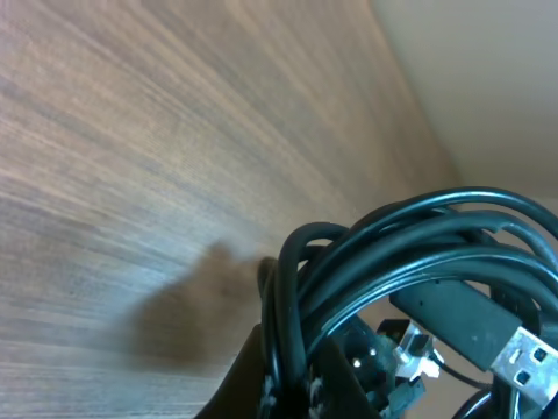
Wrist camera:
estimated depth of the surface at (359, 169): 517mm
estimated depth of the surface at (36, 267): 235mm
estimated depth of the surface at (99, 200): 259mm
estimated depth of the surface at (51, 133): 232mm
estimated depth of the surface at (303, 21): 392mm
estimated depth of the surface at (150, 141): 281mm
